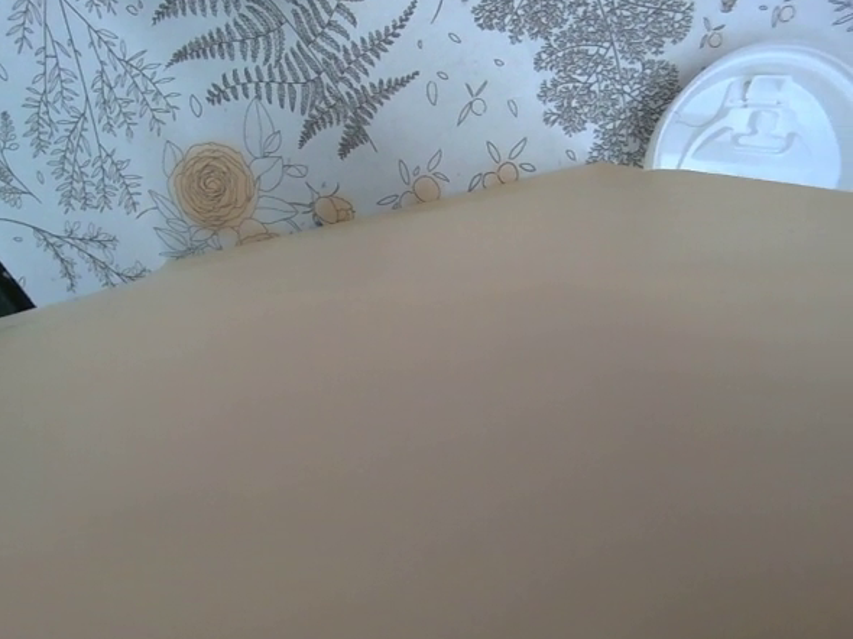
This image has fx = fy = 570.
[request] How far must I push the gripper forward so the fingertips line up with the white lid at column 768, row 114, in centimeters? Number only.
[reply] 13.5
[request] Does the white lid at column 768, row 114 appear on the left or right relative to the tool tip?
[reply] right
